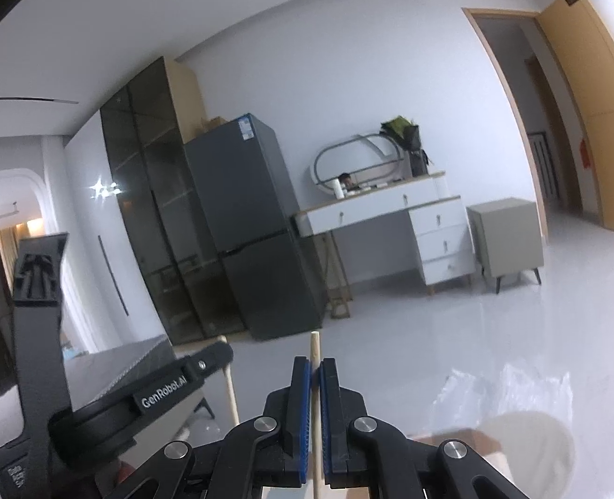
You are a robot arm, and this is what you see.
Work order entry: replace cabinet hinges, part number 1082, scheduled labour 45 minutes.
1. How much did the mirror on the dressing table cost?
The price of the mirror cannot be determined from the photo.
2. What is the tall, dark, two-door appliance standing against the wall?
A refrigerator
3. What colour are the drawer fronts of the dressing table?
The drawer fronts of the dressing table are white.
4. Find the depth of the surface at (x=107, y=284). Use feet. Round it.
7 feet
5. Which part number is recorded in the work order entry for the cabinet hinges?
The recorded part number is 1082.
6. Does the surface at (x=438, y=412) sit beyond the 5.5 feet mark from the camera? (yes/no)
no
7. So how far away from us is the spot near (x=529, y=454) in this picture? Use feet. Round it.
1 foot
